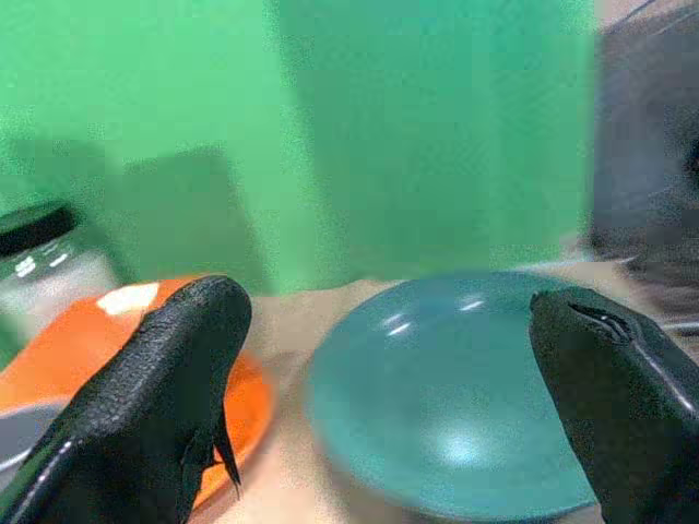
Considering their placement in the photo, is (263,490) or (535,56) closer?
(263,490)

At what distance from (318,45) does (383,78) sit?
2.47 inches

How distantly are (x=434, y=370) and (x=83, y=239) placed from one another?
407 millimetres

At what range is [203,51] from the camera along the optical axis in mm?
397

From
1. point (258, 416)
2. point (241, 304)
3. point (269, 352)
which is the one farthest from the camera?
point (269, 352)

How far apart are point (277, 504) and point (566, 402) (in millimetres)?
242

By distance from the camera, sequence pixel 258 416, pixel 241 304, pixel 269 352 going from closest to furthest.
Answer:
pixel 241 304
pixel 258 416
pixel 269 352

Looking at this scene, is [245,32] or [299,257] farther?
[299,257]

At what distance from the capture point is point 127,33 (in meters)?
0.400

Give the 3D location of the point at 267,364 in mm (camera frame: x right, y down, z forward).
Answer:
(-77, 92, 399)

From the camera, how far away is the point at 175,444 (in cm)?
6.7

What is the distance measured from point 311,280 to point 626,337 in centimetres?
42.9

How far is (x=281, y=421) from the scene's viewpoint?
0.329 m

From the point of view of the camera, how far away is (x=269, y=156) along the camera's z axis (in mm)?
433

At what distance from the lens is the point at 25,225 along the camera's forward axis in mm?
420

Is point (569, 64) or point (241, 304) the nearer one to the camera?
point (241, 304)

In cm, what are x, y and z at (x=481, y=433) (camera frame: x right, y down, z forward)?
(8.0, 10.8, 27.7)

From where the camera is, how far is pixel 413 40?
36.9 cm

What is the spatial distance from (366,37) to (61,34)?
0.284m

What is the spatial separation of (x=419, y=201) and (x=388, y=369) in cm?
17.2

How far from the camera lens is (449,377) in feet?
1.069

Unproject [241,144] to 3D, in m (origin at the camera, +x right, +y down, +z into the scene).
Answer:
(-0.108, -0.113, 0.432)

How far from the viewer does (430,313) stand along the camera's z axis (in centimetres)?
38.1
